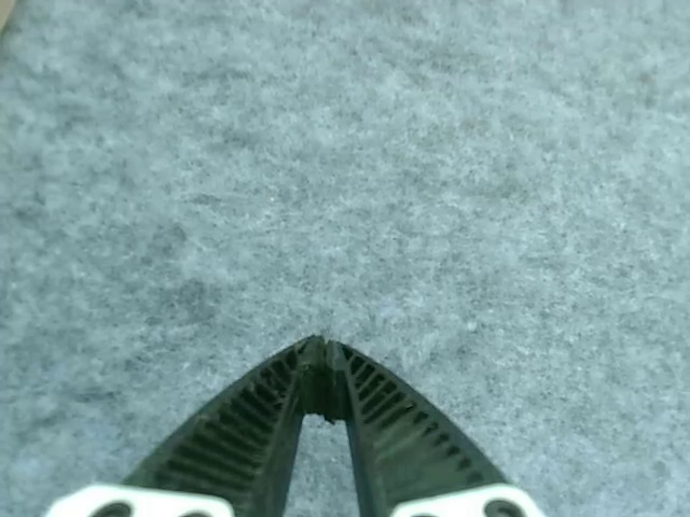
Operator: How far does the camera sit from point x=596, y=376? (Unit: millimetres)
Robot: From where the picture was taken, point x=596, y=376 is about 154mm away.
Operator: Which is closer to the camera if you compare point x=195, y=129 and point x=509, y=113?
Robot: Checking point x=195, y=129 against point x=509, y=113, the one with less depth is point x=195, y=129.
Operator: Point x=537, y=148 to the grey worktop near x=323, y=128, how far? (Unit: millimetres)
Robot: The direct distance between point x=537, y=148 and the grey worktop near x=323, y=128 works out to 73mm.
Operator: What distance separates the grey worktop near x=323, y=128 from the camera? (Unit: millimetres)
Robot: In this image, the depth of the grey worktop near x=323, y=128 is roughly 151mm.
Operator: What's the distance from my viewpoint to point x=537, y=148? (Unit: millimetres)
Robot: The distance between the lens and point x=537, y=148 is 165mm.
Operator: Less than 60mm between the lens and point x=284, y=191? Answer yes or no.
Robot: No
Operator: How far from the camera would you say point x=320, y=406 is? (Unit: millimetres)
Robot: Point x=320, y=406 is at a depth of 117mm.
Operator: Now find how far point x=509, y=113 is from point x=596, y=376. (Unit: millimetres)
Robot: The direct distance between point x=596, y=376 and point x=509, y=113 works out to 90mm.
